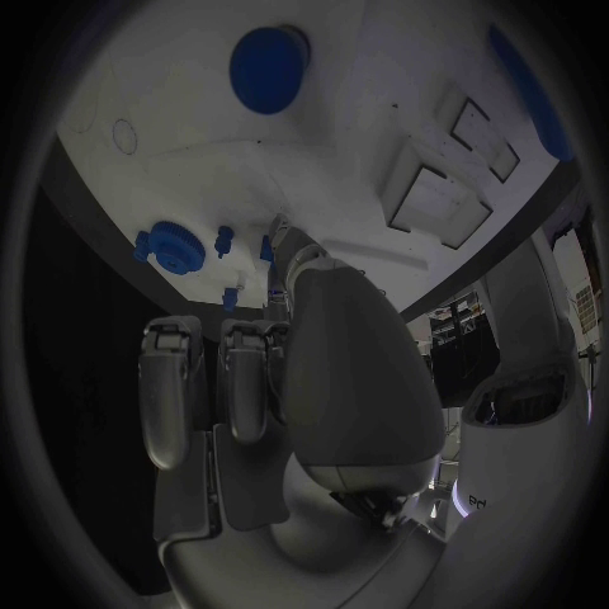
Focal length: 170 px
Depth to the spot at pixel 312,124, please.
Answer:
Roughly 6.4 cm
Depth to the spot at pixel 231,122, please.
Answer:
Roughly 6.4 cm
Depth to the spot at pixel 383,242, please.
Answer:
Roughly 13.6 cm
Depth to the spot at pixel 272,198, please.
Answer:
Roughly 11.1 cm
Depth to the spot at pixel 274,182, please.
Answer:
Roughly 10.0 cm
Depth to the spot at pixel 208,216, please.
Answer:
Roughly 12.4 cm
